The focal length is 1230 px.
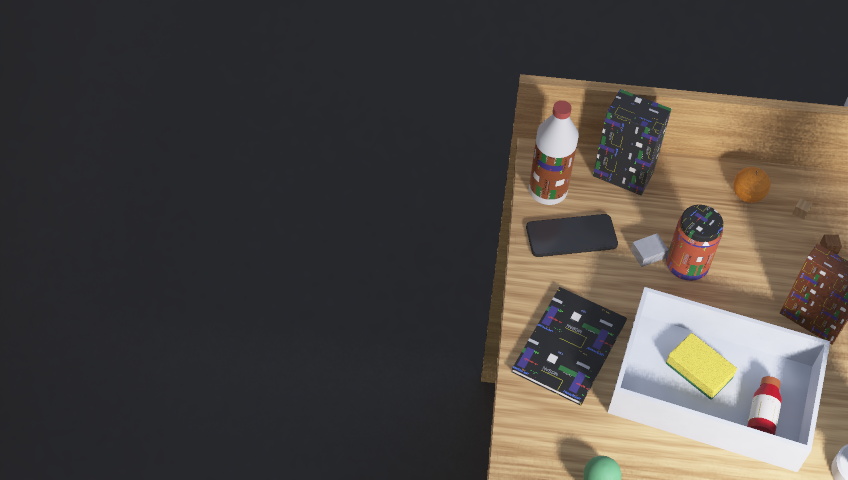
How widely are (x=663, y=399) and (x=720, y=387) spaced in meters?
0.091

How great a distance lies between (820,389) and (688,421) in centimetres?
21.0

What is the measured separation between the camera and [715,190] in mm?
2194

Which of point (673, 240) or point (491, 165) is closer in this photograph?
point (673, 240)

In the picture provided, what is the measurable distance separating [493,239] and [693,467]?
1445mm

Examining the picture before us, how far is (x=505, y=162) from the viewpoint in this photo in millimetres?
3417

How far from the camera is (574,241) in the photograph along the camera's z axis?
211.1 cm

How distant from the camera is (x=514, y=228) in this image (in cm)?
213.5

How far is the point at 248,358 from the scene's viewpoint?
3036 millimetres

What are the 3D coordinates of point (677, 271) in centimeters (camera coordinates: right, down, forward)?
(42.7, 5.3, 206.5)

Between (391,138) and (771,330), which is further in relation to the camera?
(391,138)

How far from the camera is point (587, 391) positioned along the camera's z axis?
6.366 feet

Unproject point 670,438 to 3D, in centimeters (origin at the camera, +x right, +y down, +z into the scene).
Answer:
(38.4, 30.9, 190.8)

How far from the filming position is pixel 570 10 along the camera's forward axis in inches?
148.51

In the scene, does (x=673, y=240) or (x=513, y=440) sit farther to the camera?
(x=673, y=240)

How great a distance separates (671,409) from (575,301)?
26.6cm

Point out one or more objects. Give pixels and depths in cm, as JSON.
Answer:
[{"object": "block", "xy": [831, 243], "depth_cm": 210.1}, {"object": "bottle", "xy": [766, 406], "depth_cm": 189.3}]

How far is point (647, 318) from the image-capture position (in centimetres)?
203.1
